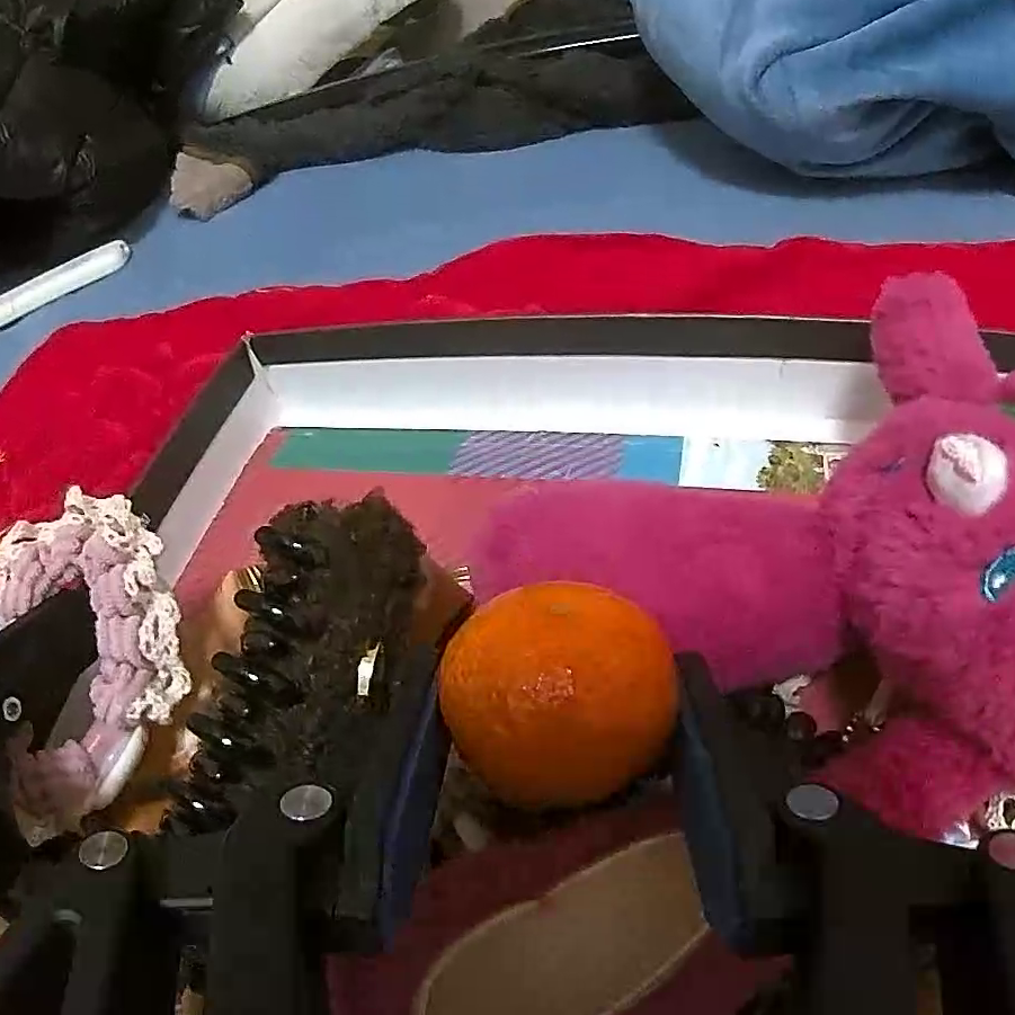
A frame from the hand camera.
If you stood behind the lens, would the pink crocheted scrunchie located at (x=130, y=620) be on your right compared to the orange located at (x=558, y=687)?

no

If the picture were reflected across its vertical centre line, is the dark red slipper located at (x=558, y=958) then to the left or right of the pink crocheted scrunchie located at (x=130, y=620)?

left

